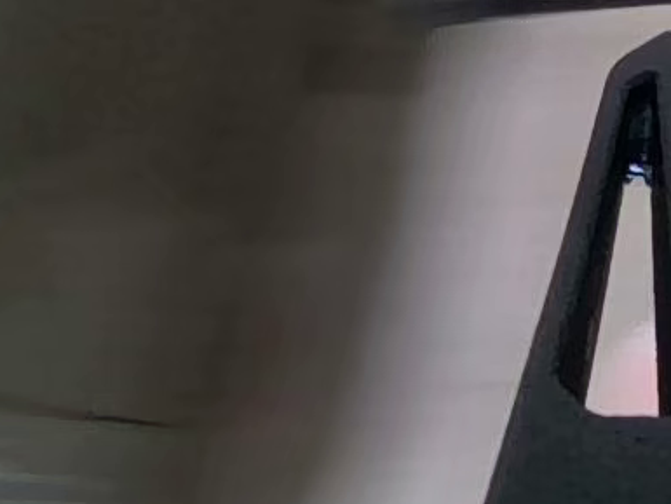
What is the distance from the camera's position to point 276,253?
0.370 meters

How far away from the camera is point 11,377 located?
36.1cm

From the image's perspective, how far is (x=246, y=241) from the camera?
36.4 centimetres

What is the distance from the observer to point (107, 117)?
1.198 ft

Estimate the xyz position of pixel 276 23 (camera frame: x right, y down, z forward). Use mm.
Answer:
(-18, -74, 374)

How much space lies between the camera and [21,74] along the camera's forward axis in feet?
1.216

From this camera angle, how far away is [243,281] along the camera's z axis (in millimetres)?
363

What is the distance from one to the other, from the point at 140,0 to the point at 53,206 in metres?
0.069

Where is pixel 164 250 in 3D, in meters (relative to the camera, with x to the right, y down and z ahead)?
(-0.049, -0.002, 0.358)

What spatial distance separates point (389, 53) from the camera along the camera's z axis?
410 millimetres

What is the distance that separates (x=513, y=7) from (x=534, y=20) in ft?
0.038

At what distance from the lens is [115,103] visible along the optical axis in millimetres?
365

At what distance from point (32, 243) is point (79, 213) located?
0.016m

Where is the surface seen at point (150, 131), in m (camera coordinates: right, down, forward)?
(-0.054, -0.038, 0.363)

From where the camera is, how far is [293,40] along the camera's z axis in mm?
375
